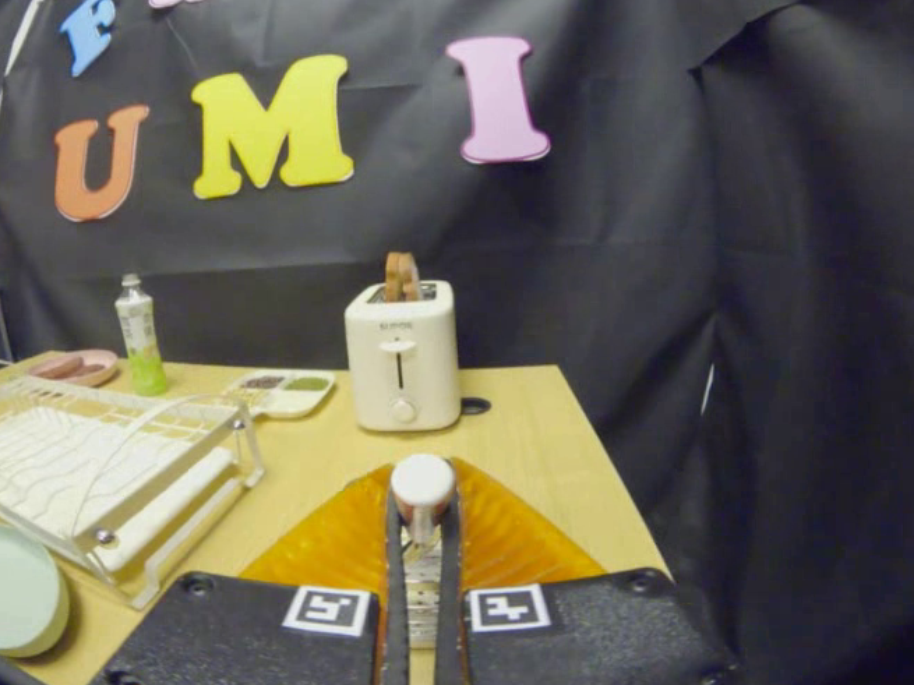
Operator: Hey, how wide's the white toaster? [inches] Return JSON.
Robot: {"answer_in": 4.4}
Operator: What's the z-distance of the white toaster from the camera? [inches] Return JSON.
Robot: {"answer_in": 17.7}
